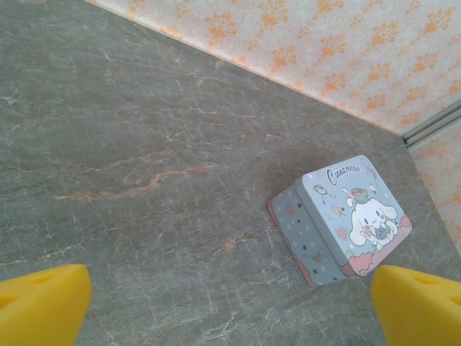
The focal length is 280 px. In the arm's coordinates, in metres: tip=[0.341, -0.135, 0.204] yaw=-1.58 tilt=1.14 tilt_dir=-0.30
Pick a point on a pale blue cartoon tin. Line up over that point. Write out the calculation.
Pale blue cartoon tin: at (346, 216)
Where the gripper would land: (110, 332)
Gap right in the image ≈ 0.226 m
Gap up in the image ≈ 0.126 m
Image right, in the arm's axes = (cos(yaw), sin(yaw)) = (cos(-1.58), sin(-1.58)) = (-0.009, -1.000)
Image up, in the arm's axes = (-sin(yaw), cos(yaw)) = (1.000, -0.009)
Move = gap right × image right + gap up × image up = 0.226 × (-0.009, -1.000) + 0.126 × (1.000, -0.009) = (0.124, -0.227) m
Goal = tip + move = (0.341, -0.135) + (0.124, -0.227) = (0.465, -0.362) m
Length of the move = √(0.124² + (-0.227)²) = 0.259 m
Lined up before the move (within 0.02 m)? 0.259 ≥ 0.02, so no
